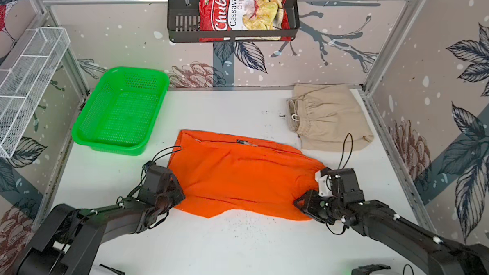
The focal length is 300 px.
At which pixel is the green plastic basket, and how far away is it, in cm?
(121, 115), 115.0 cm
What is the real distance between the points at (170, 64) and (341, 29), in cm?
65.7
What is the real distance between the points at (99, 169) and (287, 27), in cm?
76.4
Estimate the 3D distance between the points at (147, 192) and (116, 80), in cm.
60.4
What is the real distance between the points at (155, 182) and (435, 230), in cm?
86.7
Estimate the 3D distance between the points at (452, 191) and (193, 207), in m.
0.74
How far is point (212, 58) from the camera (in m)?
1.18
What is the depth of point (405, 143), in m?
1.05
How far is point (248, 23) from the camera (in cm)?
89.4
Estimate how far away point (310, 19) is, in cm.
103.7
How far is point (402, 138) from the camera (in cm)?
106.5
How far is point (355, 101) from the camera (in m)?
1.17
